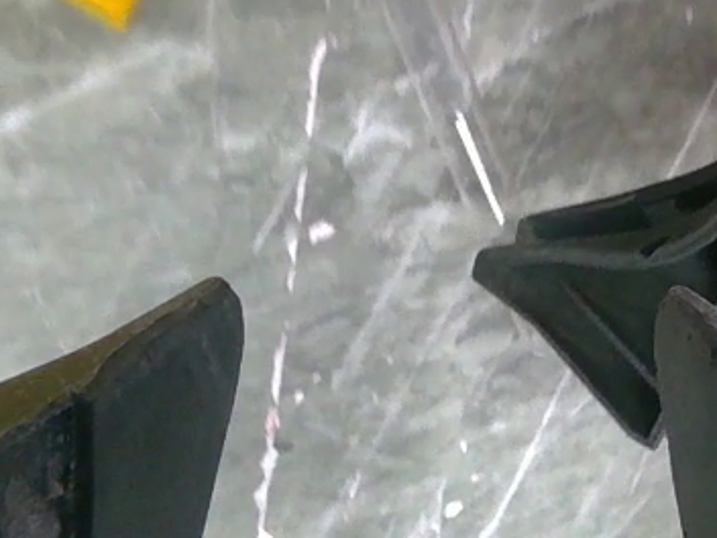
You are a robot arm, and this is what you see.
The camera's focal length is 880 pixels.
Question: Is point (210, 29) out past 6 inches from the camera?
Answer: yes

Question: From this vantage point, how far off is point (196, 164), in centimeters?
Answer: 27.3 centimeters

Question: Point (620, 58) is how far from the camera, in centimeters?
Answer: 33.2 centimeters

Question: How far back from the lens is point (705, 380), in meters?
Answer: 0.111 meters

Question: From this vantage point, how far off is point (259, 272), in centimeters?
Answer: 29.4 centimeters

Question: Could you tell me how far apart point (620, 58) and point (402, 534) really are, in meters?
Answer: 0.209 meters

